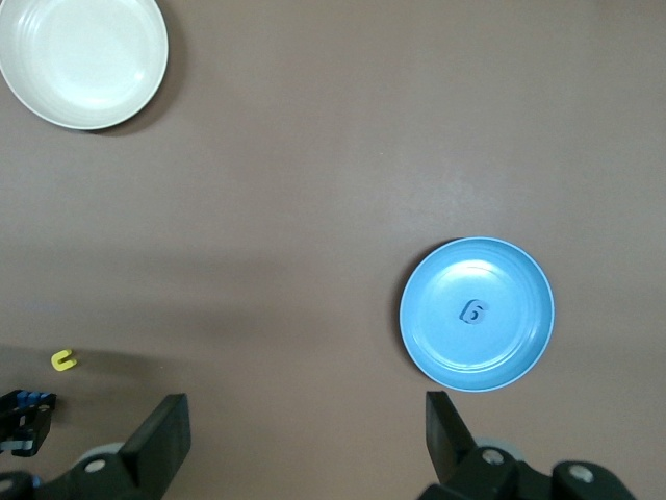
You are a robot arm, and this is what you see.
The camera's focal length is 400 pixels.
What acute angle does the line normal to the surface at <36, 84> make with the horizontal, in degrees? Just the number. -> 66
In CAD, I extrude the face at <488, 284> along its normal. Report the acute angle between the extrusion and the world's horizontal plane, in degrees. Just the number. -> 90
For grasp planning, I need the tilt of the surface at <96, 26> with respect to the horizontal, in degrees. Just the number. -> 2
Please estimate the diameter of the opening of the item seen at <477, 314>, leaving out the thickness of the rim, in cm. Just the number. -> 19
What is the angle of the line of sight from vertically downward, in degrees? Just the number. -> 3
